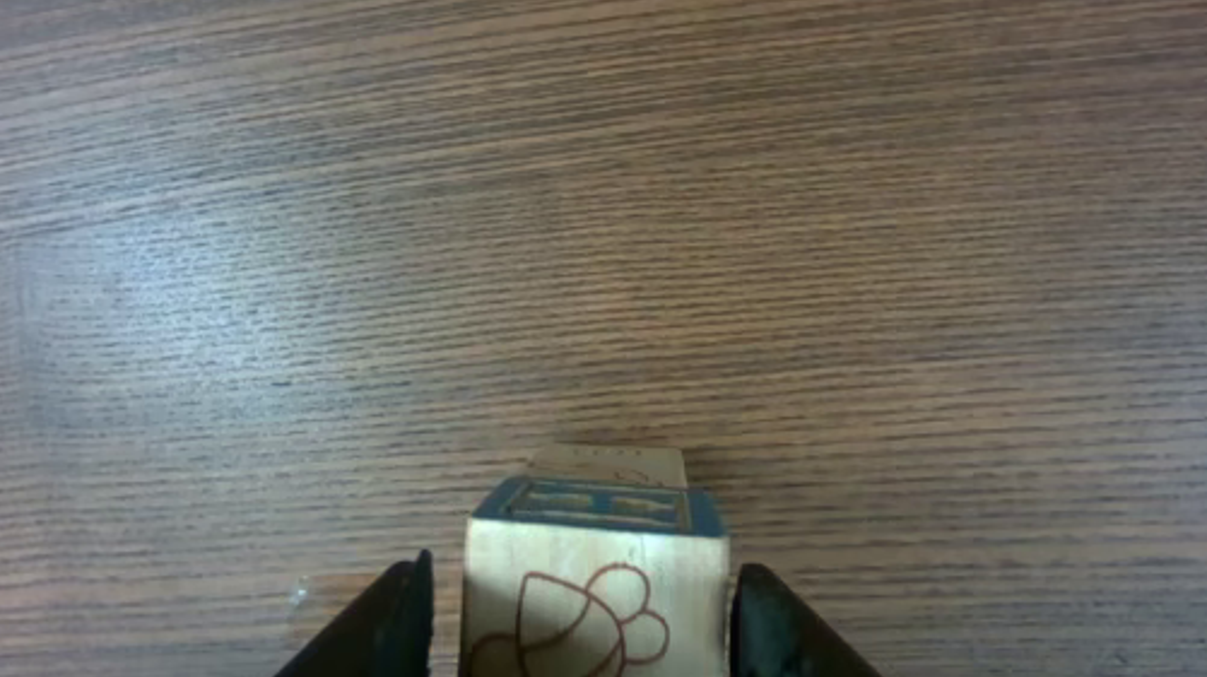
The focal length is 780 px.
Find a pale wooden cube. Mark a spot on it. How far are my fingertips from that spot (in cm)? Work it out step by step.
Where the fingertips would meet: at (578, 600), depth ≈ 9.5 cm
Pale wooden cube: at (596, 555), depth ≈ 8.7 cm
Forward = object depth - fingertip depth = 8.7 - 9.5 = -0.8 cm
Right of the fingertips ≈ 0.2 cm
Down from the fingertips ≈ -0.8 cm
Straight-line distance = sqrt(forward^2 + right^2 + down^2) = sqrt((-0.8)^2 + 0.2^2 + (-0.8)^2) = 1.1 cm
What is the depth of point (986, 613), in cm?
17.0
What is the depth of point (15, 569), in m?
0.193
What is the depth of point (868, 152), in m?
0.178
